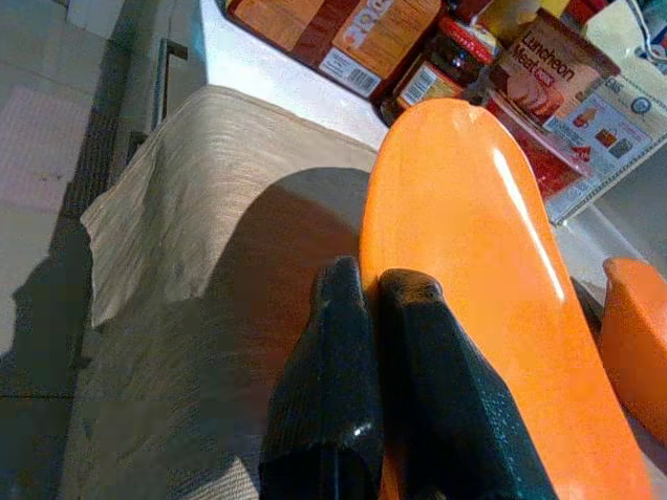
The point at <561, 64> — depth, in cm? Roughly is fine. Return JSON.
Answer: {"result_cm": 39}
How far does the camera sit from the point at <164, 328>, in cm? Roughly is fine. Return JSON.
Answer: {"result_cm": 18}
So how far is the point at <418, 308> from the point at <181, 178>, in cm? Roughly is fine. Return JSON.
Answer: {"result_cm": 19}
